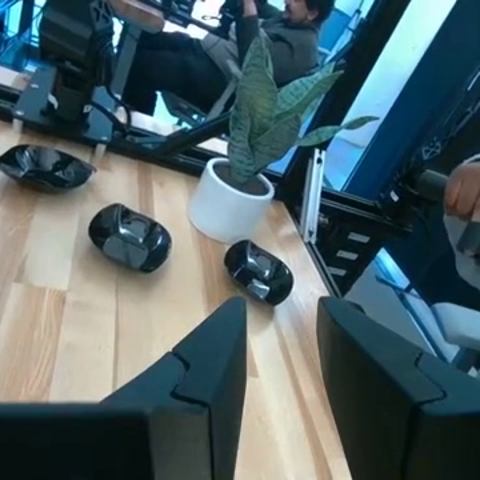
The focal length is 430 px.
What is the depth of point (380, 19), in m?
0.569
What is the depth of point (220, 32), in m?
2.134
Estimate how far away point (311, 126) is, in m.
0.635
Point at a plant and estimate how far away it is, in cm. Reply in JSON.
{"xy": [271, 111], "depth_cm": 48.3}
